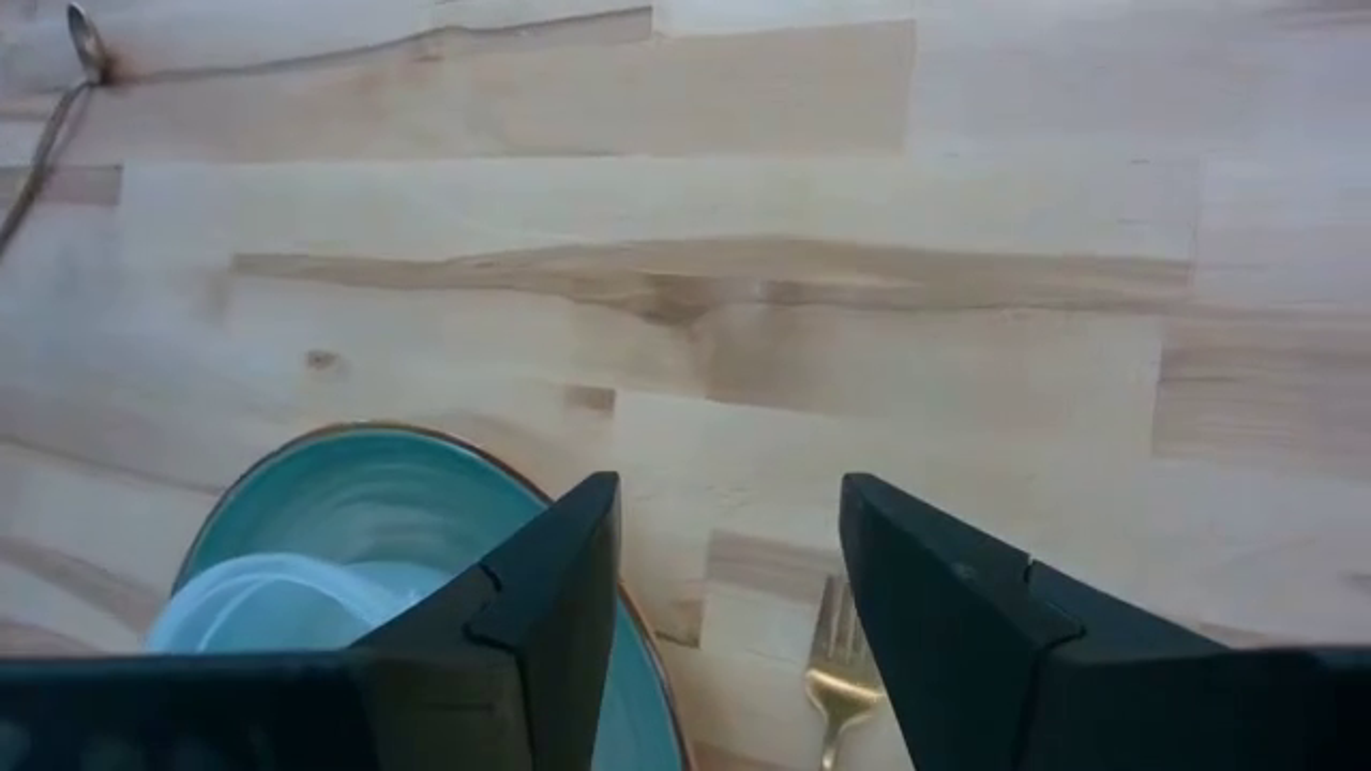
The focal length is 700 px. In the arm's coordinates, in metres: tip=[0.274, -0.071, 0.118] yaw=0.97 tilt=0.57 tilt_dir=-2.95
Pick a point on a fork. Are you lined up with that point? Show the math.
Fork: at (845, 688)
Spot straight below the gripper: (877, 456)
Error right in the image ≈ -0.010 m
Error up in the image ≈ -0.076 m
Image right, in the arm's axes = (cos(yaw), sin(yaw)) = (cos(0.97), sin(0.97)) = (0.565, 0.825)
Image up, in the arm's axes = (-sin(yaw), cos(yaw)) = (-0.825, 0.565)
Move = error right · image right + error up · image up = -0.010 · (0.565, 0.825) + (-0.076) · (-0.825, 0.565) = (0.057, -0.051) m
Target = tip + move = (0.274, -0.071) + (0.057, -0.051) = (0.331, -0.122) m
Distance to move = √(0.057² + (-0.051)²) = 0.076 m
Lined up (within 0.02 m)? 0.076 ≥ 0.02, so no
